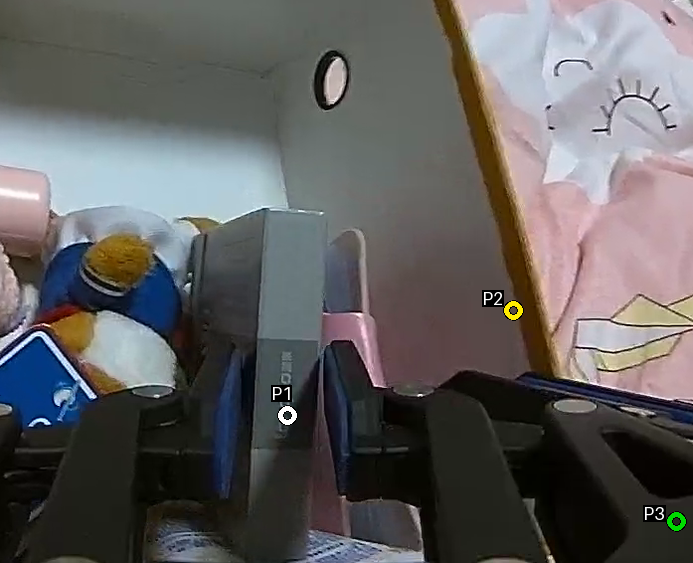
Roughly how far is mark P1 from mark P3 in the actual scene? The distance is about 3.0 inches.
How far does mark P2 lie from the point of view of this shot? Maybe 7.8 inches.
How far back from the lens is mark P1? About 5.2 inches.
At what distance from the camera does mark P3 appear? Approximately 2.7 inches.
